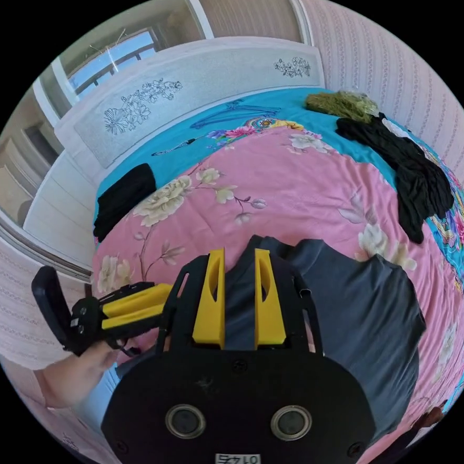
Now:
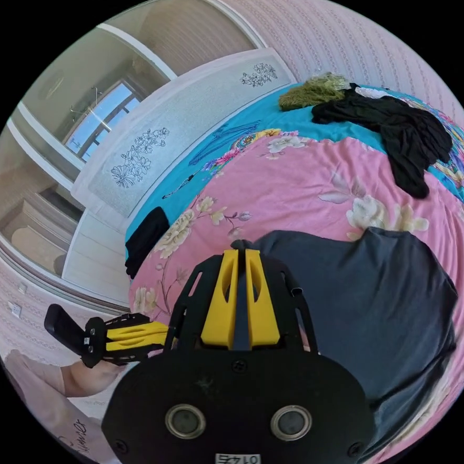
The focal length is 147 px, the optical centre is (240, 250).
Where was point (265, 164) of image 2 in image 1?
[287, 156]
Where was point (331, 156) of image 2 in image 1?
[353, 175]
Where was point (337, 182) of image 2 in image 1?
[355, 203]
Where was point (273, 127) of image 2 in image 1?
[296, 121]
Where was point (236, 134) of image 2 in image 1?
[252, 113]
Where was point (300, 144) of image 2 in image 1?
[322, 150]
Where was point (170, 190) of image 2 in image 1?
[163, 148]
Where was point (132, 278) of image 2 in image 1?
[99, 241]
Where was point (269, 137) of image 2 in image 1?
[290, 129]
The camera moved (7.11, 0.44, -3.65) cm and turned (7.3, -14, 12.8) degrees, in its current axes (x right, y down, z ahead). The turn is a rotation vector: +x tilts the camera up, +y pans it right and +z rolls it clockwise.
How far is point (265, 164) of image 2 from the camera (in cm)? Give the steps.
Match in image 1: (287, 156)
Lens distortion: too large to triangulate
Estimated depth ≈ 32.9 cm
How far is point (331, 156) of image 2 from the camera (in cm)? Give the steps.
Match in image 1: (353, 175)
Lens distortion: too large to triangulate
Estimated depth ≈ 23.6 cm
